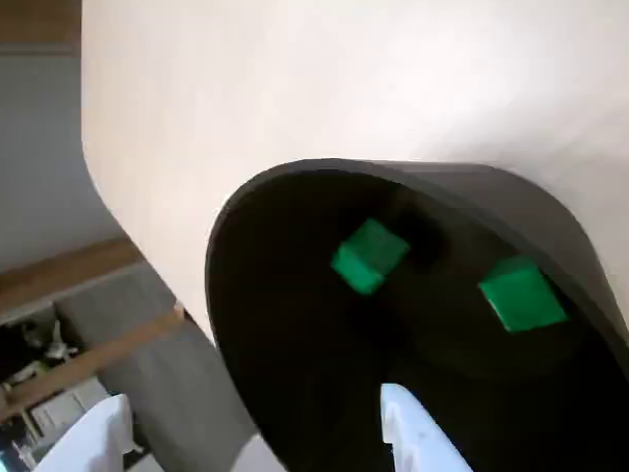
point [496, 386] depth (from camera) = 0.186 metres
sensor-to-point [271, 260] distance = 0.180 metres
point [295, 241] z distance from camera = 0.181 metres
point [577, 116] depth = 0.143 metres
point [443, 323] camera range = 0.203 metres
